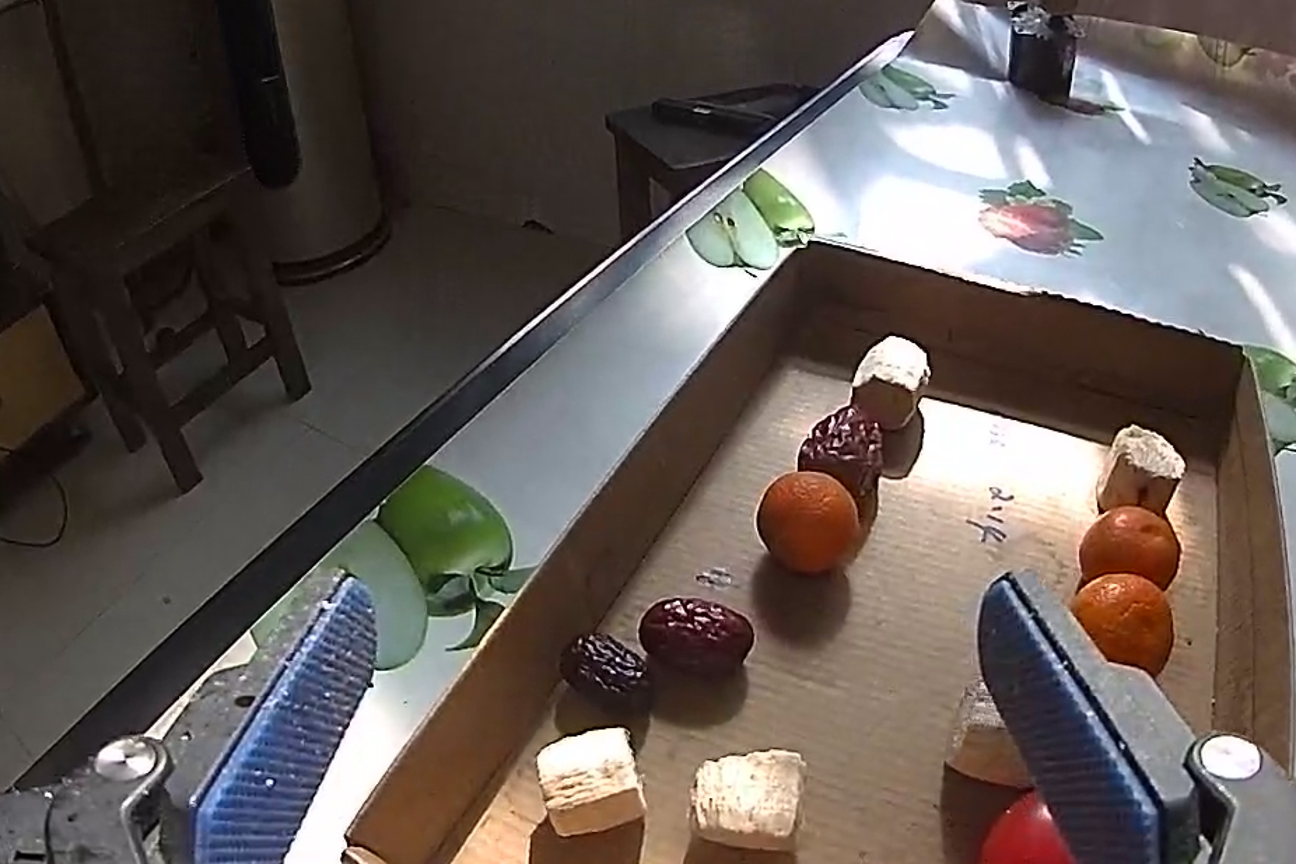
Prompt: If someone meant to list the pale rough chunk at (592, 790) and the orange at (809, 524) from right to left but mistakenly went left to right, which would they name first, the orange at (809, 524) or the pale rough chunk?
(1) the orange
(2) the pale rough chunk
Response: (2) the pale rough chunk

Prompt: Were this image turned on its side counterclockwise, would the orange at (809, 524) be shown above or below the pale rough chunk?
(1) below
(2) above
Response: (2) above

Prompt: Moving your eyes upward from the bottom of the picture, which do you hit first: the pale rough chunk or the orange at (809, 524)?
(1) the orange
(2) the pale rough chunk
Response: (2) the pale rough chunk

